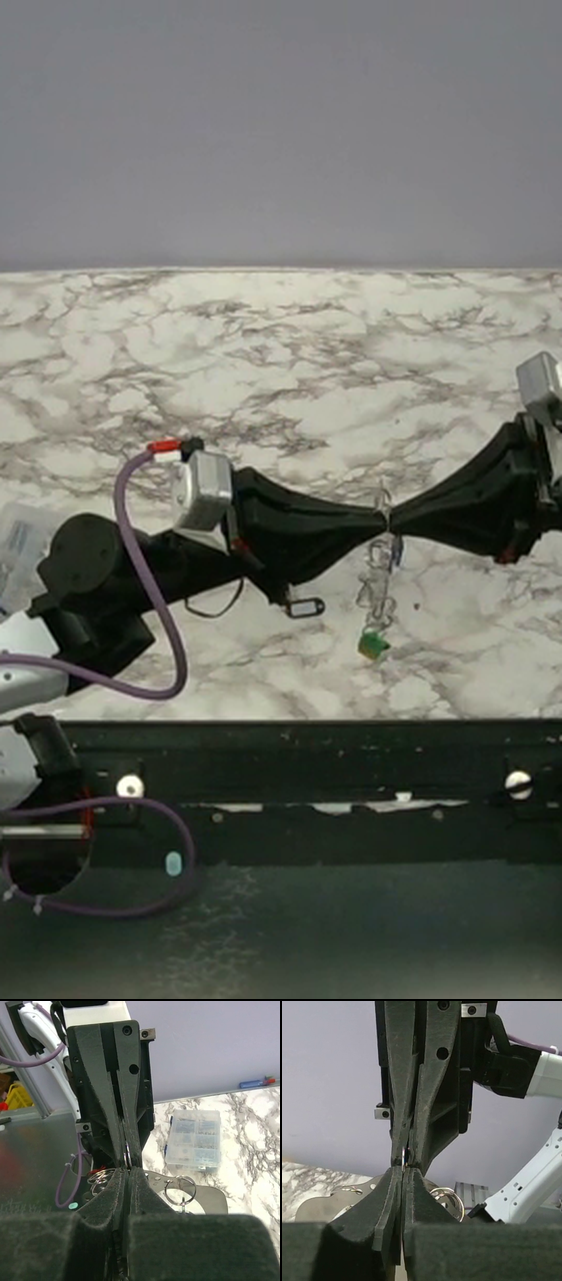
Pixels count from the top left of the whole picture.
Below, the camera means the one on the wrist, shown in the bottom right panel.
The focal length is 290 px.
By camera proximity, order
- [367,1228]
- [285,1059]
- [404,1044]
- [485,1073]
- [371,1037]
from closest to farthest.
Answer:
[367,1228] → [404,1044] → [485,1073] → [371,1037] → [285,1059]

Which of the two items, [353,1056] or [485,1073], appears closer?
[485,1073]

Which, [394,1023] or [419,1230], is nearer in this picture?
[419,1230]

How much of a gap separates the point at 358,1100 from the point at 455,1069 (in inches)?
23.10

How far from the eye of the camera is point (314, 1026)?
2.232ft

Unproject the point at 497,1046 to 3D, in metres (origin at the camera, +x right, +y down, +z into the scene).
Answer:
(0.079, -0.099, 0.297)

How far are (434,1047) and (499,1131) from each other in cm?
60.2

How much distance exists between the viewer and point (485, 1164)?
79.7 cm

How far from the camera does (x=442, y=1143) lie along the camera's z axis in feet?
0.682

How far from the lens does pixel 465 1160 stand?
2.620ft

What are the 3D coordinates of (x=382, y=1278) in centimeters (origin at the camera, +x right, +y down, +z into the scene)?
(-0.9, 3.0, 6.3)

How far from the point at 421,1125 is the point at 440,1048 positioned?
2.11 inches

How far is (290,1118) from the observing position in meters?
0.796

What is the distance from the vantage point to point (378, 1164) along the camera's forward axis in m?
0.830

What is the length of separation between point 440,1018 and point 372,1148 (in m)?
0.652

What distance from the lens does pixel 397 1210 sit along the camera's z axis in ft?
0.322

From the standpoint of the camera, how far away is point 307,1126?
80.1 cm

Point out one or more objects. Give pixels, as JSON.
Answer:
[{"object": "keyring", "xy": [403, 1155]}]
